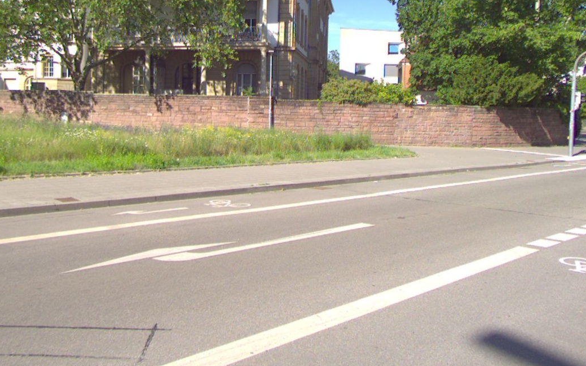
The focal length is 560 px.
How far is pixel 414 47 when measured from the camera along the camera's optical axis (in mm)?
57578

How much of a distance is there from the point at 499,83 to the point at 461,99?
719 cm

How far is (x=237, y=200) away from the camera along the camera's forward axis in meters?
10.8

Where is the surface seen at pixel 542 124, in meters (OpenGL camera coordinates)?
(15.27, 3.59, -37.04)

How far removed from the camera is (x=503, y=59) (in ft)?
115

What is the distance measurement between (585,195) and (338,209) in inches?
246

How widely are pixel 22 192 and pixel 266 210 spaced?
14.4 ft

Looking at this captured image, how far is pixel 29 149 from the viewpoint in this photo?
13.1 meters

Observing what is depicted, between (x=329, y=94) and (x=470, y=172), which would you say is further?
(x=329, y=94)

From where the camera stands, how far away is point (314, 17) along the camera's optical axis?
52.4m

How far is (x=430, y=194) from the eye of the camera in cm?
1258

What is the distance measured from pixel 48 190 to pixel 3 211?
5.32 ft

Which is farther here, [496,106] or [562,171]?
[496,106]

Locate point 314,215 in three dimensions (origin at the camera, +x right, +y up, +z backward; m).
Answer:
(0.33, -0.50, -9.30)

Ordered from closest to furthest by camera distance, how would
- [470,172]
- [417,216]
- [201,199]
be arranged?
[417,216]
[201,199]
[470,172]

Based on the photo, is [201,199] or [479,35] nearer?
[201,199]

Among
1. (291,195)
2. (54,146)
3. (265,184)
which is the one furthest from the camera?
(54,146)

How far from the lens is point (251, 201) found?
10816mm

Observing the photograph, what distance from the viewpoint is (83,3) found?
86.6 ft

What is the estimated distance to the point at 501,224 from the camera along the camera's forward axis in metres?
9.15

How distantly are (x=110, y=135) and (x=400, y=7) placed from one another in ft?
94.9

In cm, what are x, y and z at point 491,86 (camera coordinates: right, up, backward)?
(1108, 531, -3313)

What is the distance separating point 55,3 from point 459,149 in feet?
75.2
